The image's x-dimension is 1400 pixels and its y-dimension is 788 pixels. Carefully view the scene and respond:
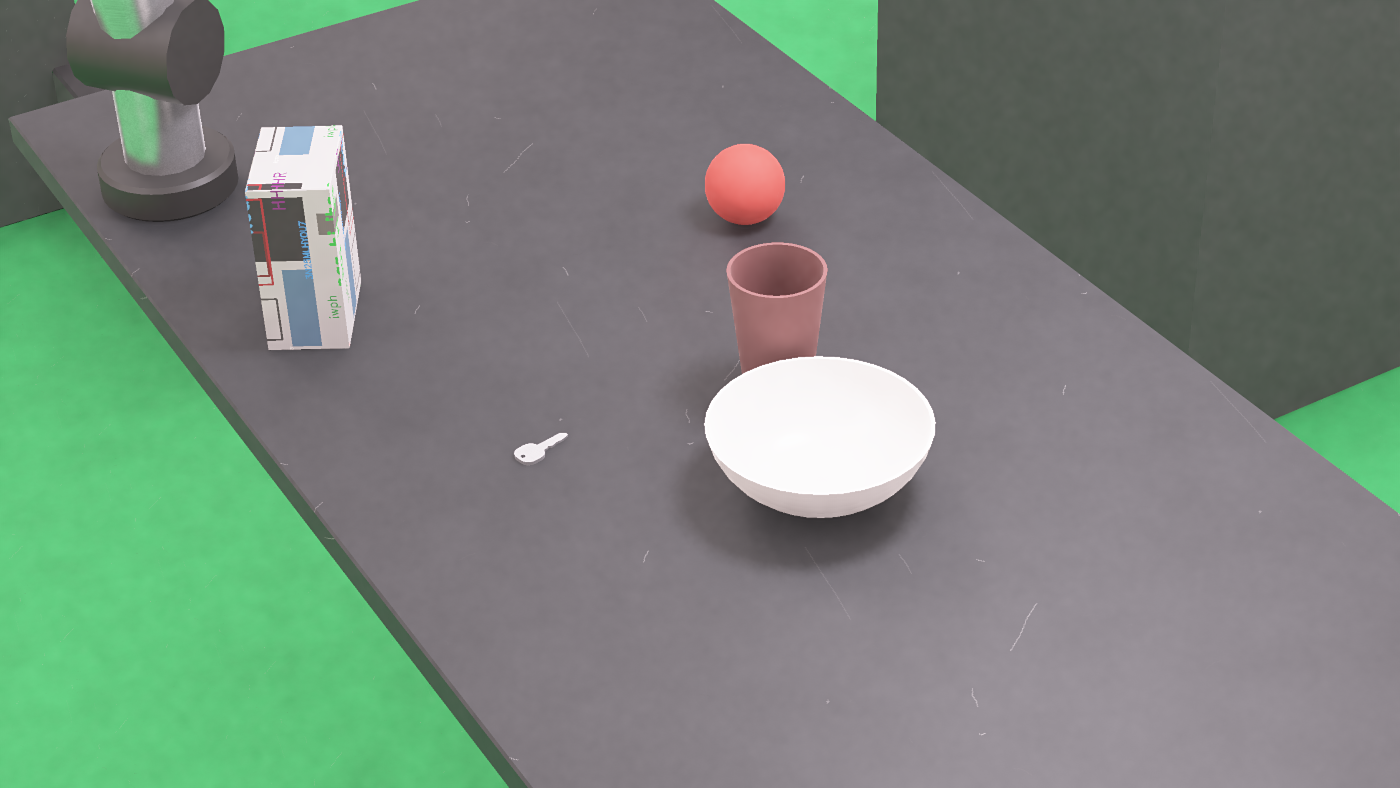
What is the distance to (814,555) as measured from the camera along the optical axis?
1.911 m

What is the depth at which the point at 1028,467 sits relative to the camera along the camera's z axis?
199.0cm

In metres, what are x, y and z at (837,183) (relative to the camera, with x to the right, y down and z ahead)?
(0.124, -0.190, 2.334)

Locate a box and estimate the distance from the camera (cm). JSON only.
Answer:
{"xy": [304, 237], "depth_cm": 207.6}

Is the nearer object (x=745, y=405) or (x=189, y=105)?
(x=745, y=405)

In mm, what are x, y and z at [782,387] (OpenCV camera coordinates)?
(65, -5, 2019)

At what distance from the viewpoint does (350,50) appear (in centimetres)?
255.9

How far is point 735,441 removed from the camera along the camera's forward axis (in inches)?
78.26

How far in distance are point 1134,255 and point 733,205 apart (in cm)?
99.3

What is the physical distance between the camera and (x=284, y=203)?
205.7 centimetres

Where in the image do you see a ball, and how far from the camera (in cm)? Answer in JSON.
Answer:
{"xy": [744, 184], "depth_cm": 223.3}

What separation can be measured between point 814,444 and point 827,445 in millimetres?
10

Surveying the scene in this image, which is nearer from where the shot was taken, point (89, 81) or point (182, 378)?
point (89, 81)

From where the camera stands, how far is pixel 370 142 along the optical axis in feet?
7.917

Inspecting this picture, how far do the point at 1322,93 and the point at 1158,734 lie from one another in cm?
140.1

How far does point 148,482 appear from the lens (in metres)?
3.187

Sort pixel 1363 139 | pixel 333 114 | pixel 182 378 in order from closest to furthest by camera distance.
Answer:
pixel 333 114, pixel 1363 139, pixel 182 378

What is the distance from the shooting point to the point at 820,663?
1.815m

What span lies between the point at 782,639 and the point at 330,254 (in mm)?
522
